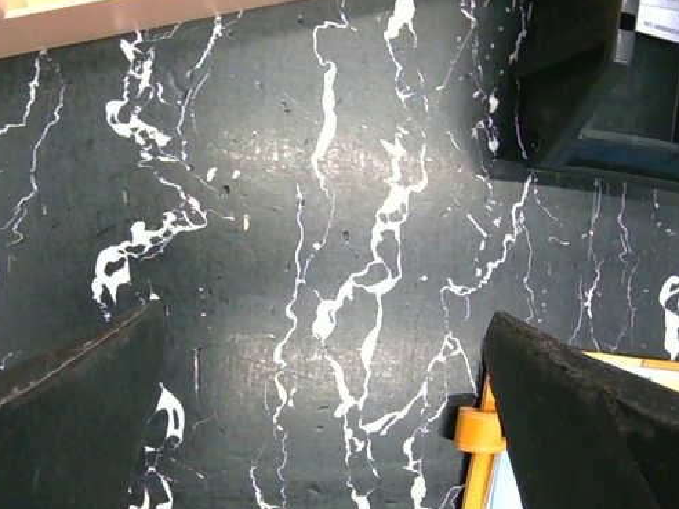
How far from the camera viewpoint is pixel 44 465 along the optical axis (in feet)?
0.285

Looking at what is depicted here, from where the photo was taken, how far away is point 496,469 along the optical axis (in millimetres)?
296

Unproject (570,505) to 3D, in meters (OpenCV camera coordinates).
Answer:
(0.041, 0.045, 0.097)

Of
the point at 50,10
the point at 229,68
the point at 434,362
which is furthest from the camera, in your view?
the point at 434,362

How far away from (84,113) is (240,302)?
0.373ft

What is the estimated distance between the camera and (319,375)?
10.99 inches

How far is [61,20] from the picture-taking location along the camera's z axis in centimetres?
21.3

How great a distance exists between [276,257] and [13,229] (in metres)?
0.121

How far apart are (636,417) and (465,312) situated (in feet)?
0.722

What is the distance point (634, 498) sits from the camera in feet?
0.252

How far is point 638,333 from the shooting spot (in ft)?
1.067

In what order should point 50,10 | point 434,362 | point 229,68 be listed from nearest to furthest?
point 50,10
point 229,68
point 434,362

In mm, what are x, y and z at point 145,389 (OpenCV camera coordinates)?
(-48, 33, 133)

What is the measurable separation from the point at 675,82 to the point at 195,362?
1.023ft

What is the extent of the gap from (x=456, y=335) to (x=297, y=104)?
5.84 inches

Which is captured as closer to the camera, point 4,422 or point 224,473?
point 4,422

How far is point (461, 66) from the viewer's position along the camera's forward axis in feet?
0.941

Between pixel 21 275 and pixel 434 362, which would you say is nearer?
pixel 21 275

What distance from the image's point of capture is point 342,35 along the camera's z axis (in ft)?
0.887

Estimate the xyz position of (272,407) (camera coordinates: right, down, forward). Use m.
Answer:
(-0.034, 0.078, 0.274)

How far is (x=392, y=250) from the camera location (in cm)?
28.4

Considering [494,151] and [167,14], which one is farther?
[494,151]

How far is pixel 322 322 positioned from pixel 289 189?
6.9 cm
